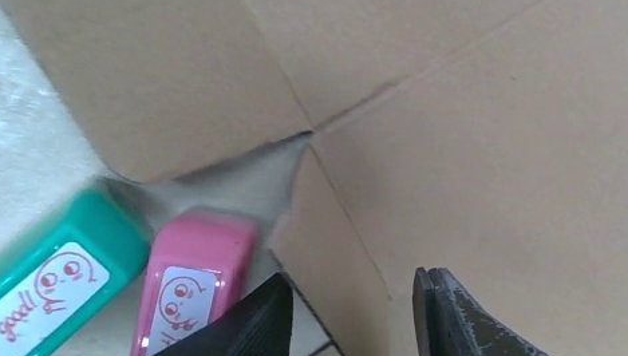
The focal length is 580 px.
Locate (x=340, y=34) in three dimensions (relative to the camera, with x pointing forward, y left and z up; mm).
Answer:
(172, -9, 43)

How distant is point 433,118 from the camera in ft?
0.601

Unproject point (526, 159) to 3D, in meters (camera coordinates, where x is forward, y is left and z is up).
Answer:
(0.195, -0.075, 0.006)

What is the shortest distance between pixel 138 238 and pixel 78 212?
0.041 feet

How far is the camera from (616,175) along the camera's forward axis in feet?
0.678

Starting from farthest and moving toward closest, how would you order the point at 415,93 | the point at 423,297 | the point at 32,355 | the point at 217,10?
1. the point at 415,93
2. the point at 217,10
3. the point at 423,297
4. the point at 32,355

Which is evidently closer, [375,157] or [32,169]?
[32,169]

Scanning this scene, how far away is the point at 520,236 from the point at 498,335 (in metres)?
0.108

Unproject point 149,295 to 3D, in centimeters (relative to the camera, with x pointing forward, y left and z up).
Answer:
(12.1, 3.3, -2.4)

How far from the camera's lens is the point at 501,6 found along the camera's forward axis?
187 mm

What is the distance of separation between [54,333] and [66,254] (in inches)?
0.56

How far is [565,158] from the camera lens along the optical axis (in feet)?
0.653

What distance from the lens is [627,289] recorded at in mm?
213

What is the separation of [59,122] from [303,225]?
6.7 cm

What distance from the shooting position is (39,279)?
10.9 cm

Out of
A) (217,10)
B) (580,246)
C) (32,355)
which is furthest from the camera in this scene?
(580,246)

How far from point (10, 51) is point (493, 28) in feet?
0.458

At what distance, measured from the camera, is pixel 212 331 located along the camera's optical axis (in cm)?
10.5

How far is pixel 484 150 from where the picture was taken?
189 mm

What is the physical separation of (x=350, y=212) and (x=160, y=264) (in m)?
0.071

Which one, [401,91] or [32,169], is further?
[401,91]

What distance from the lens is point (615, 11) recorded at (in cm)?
20.1

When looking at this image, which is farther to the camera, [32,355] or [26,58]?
[26,58]
